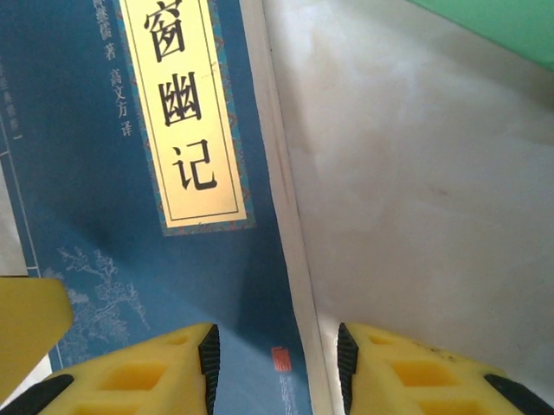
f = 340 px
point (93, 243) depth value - 12.4 cm
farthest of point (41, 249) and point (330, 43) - point (41, 249)
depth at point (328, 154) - 9.2 cm
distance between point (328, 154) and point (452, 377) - 5.8 cm
